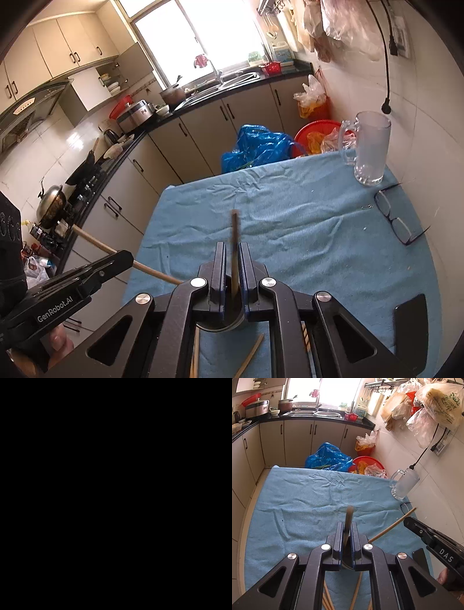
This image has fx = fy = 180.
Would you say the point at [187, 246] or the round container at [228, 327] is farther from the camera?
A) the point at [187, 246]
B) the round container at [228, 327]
A) the point at [187, 246]
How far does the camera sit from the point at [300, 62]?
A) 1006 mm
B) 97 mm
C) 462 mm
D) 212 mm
A) 1006 mm
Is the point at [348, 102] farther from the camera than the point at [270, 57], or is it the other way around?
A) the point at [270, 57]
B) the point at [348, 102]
A) the point at [270, 57]
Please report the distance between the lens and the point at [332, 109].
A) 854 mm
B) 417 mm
A) 854 mm
